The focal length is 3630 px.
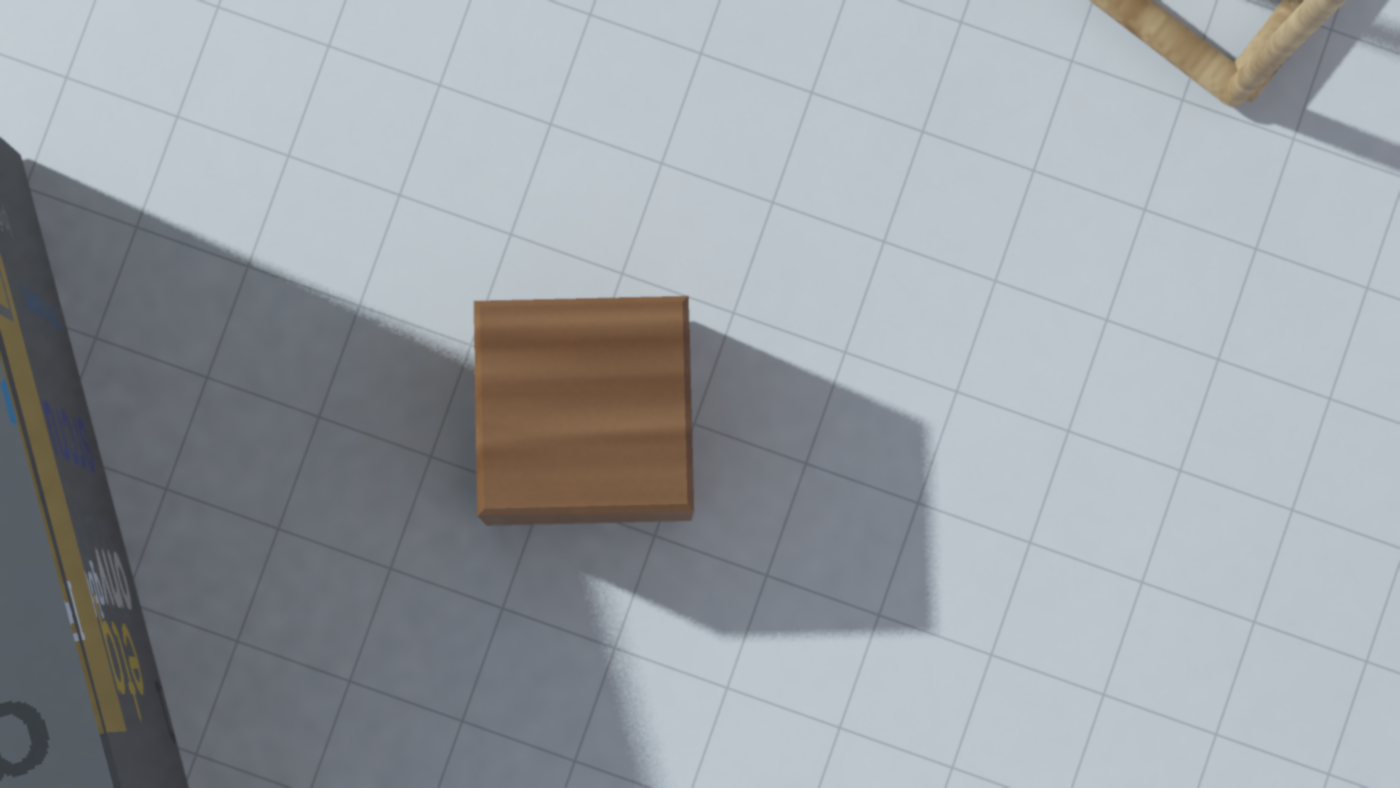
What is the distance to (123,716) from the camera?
456 millimetres

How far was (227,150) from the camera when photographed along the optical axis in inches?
20.02

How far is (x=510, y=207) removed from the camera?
0.51 metres

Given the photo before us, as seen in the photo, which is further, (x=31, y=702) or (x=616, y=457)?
(x=616, y=457)

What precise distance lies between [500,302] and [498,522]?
1.33 inches

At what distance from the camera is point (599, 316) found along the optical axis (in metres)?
0.48

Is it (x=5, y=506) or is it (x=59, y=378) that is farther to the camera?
(x=59, y=378)

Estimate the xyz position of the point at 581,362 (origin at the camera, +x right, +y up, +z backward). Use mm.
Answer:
(-16, 4, -478)

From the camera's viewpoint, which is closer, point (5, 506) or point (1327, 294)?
point (5, 506)

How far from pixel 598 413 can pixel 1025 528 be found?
0.07m

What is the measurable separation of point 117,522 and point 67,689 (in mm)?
66

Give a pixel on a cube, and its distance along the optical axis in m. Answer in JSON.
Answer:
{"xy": [583, 410], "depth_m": 0.478}

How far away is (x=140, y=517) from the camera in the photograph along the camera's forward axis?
50.4 centimetres

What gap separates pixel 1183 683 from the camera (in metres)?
0.50

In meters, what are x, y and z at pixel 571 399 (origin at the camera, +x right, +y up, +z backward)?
(-0.017, -0.001, -0.478)

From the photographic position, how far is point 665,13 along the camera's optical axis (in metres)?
0.51

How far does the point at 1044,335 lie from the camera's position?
0.51m

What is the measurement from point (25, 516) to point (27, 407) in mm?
15
